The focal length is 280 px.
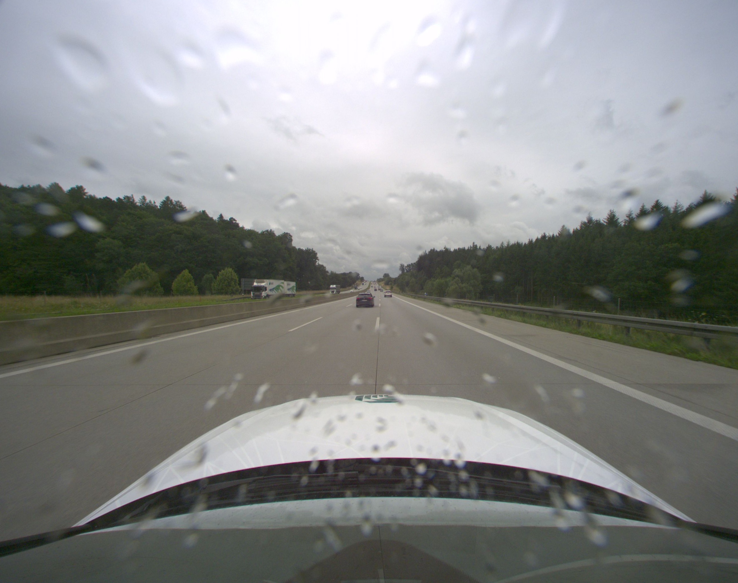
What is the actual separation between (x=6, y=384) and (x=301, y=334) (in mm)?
6491

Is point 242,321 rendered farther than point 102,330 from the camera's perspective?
Yes

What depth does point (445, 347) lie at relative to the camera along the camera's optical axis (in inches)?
294

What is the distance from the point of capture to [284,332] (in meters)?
10.6

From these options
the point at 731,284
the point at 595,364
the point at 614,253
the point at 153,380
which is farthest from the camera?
the point at 614,253

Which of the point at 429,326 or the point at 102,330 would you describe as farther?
the point at 429,326

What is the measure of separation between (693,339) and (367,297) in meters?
20.1

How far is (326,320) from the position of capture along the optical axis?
15.2m

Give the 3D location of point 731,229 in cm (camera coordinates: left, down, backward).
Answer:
(-8002, -1328, -6179)

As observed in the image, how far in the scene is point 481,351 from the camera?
22.7 ft

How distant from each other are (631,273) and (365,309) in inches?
2813

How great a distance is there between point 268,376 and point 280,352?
2041mm

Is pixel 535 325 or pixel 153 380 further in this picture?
pixel 535 325

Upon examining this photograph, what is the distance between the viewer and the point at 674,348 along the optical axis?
6351 millimetres

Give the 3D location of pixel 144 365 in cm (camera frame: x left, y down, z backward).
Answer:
(493, 161, -593)

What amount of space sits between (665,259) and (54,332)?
3485 inches

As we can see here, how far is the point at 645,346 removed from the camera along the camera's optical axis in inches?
277

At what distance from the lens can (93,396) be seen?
4128mm

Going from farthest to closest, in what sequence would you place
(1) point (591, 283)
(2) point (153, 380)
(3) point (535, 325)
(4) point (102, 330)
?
1. (1) point (591, 283)
2. (3) point (535, 325)
3. (4) point (102, 330)
4. (2) point (153, 380)

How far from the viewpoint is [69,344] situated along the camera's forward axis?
7.59 m

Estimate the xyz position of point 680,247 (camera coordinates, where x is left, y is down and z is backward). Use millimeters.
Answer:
(-65245, -8997, -58909)

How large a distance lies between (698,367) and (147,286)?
58.6 m

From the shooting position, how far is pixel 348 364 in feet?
19.2
